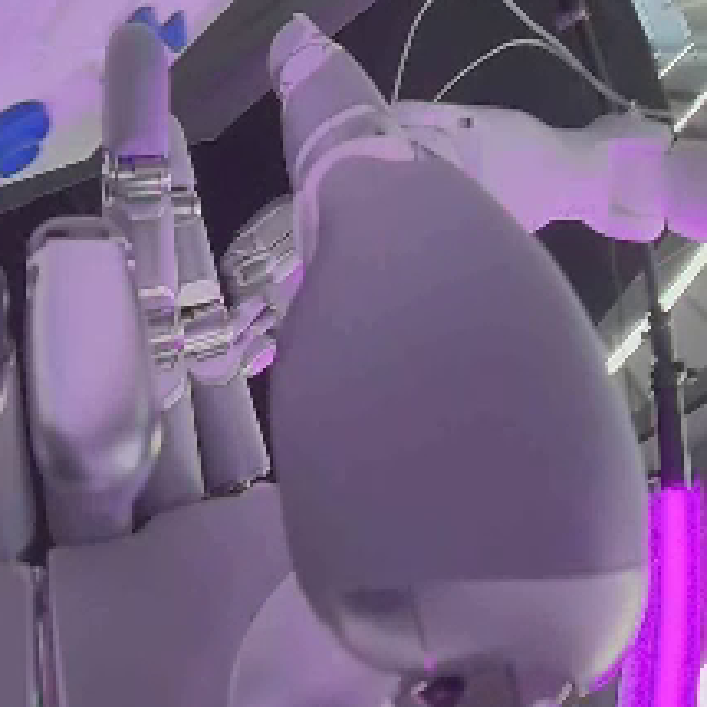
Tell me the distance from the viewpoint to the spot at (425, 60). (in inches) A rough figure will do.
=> About 26 in.
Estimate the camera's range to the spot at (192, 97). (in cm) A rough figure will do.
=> About 47 cm.
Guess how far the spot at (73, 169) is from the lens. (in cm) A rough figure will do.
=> About 39 cm.
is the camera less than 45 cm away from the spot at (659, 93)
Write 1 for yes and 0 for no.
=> 0
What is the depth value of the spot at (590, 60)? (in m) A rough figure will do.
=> About 0.62 m.
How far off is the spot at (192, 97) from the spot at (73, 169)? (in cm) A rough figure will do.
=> About 16 cm.
